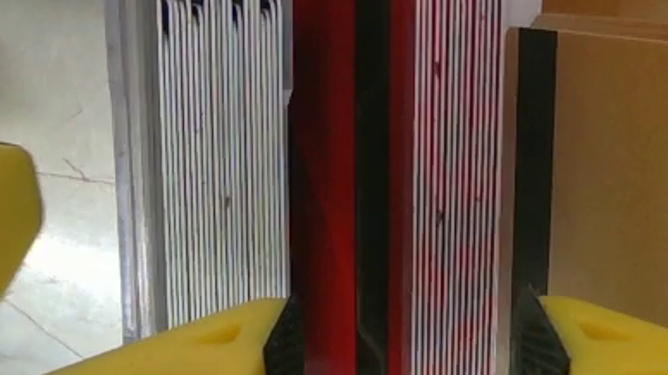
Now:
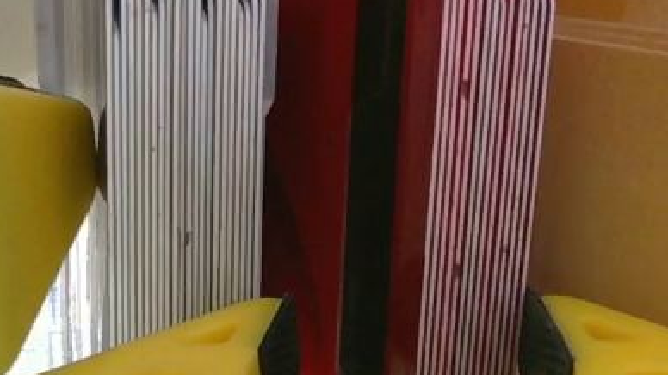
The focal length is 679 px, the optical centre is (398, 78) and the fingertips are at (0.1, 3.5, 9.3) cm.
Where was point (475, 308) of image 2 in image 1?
[457, 257]
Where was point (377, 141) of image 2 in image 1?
[372, 125]
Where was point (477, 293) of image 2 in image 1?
[458, 244]
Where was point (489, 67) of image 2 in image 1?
[455, 55]
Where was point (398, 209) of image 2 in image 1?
[390, 177]
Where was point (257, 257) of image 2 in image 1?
[284, 231]
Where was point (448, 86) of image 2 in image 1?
[423, 74]
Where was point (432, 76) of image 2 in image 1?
[411, 66]
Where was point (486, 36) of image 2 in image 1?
[451, 29]
